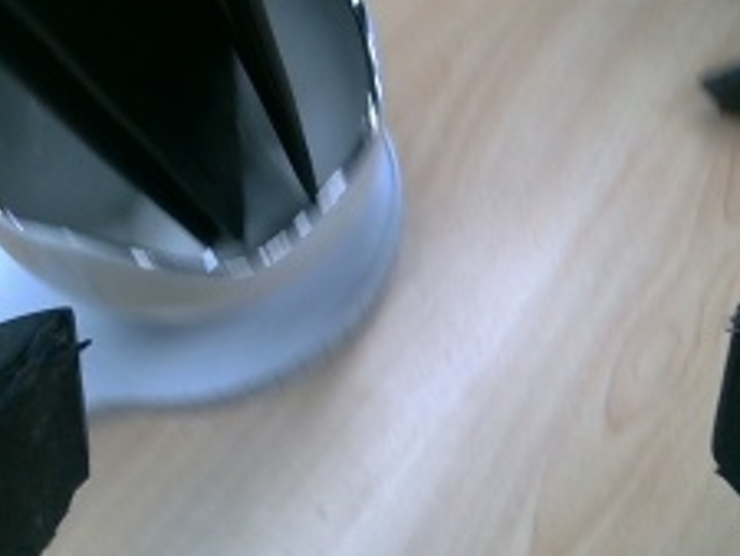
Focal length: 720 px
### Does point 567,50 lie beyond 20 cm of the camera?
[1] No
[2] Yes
[2]

